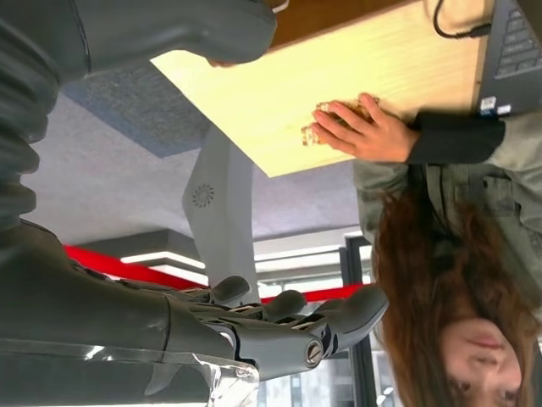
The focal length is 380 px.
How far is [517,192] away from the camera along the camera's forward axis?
2.037 feet

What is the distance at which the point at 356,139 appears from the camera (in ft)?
1.818

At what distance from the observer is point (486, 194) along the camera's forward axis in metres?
0.664

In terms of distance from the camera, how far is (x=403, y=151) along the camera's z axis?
0.558m

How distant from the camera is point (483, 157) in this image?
551 mm

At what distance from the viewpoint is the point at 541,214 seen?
587 millimetres

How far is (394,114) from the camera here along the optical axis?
0.554m
